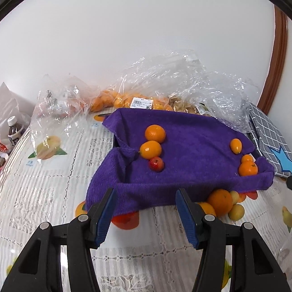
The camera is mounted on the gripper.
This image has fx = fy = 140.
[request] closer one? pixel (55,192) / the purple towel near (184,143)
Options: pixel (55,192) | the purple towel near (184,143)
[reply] pixel (55,192)
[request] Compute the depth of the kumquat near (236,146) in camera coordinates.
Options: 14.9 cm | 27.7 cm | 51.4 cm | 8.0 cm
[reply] 27.7 cm
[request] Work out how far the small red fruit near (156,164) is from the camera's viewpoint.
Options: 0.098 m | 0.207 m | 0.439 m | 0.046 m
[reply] 0.207 m
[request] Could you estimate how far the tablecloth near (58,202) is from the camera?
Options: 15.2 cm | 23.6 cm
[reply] 15.2 cm
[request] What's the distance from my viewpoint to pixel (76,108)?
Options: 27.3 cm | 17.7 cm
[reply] 27.3 cm
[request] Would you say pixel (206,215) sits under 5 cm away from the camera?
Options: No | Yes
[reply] No
